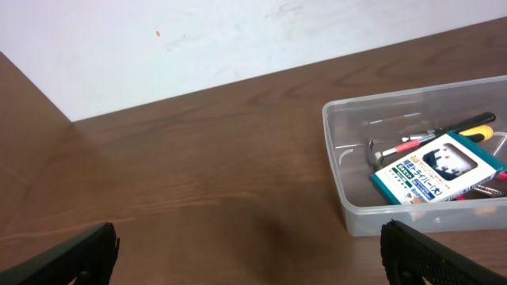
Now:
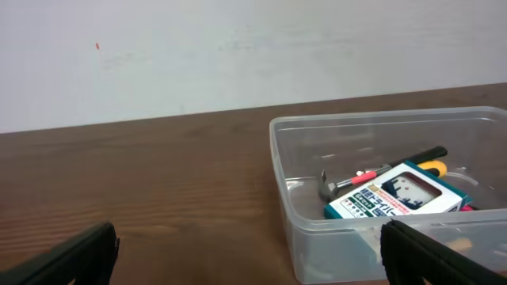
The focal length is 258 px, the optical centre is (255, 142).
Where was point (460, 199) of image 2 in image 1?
[494, 171]
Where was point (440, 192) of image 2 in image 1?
[476, 164]
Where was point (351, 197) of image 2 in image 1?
[394, 167]
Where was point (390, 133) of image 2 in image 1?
[437, 103]
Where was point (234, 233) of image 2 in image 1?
[299, 197]
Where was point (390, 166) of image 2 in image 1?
[434, 135]
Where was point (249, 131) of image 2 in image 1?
[301, 96]
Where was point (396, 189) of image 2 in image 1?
[436, 158]
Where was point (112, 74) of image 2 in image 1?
[174, 55]
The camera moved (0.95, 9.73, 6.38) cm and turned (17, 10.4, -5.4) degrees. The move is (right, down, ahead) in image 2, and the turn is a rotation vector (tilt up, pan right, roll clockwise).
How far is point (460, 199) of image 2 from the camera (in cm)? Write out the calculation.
Match in image 1: (494, 171)
Lens distortion: small
Corrected for the turn = (494, 171) rotated by (-17, -10.4, 5.4) degrees = (428, 264)
Parallax in y = 264 - 199 = 65 px
Pixels from centre = 264 - 142 = 122 px
Depth = (focal length * move down - pixels from centre * move ahead) / parallax = (258 * 9.73 - 122 * 6.38) / 65 = (2510.34 - 778.36) / 65 = 1731.98 / 65 = 26.6 cm
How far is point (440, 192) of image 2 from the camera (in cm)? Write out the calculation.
Match in image 1: (476, 164)
Lens distortion: small
Corrected for the turn = (476, 164) rotated by (-17, -10.4, 5.4) degrees = (412, 256)
Parallax in y = 256 - 192 = 64 px
Pixels from centre = 256 - 142 = 114 px
Depth = (focal length * move down - pixels from centre * move ahead) / parallax = (258 * 9.73 - 114 * 6.38) / 64 = (2510.34 - 727.32) / 64 = 1783.02 / 64 = 27.9 cm
